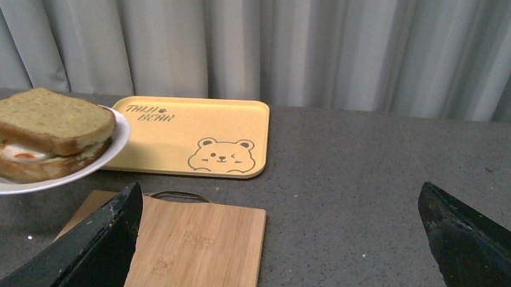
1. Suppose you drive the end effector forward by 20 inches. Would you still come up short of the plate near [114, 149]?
no
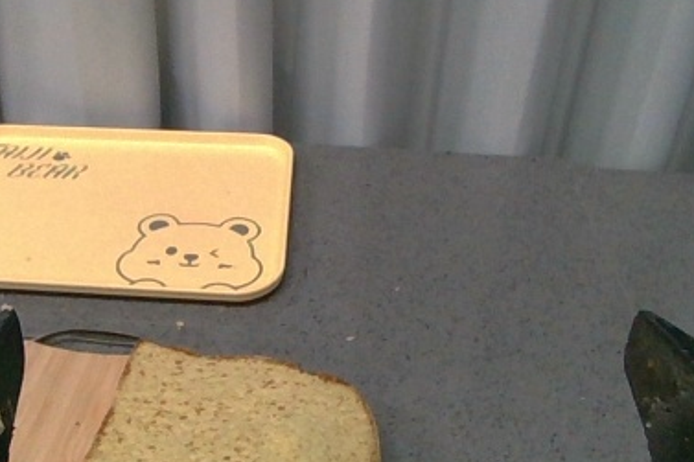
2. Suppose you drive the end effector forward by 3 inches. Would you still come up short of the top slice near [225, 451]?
yes
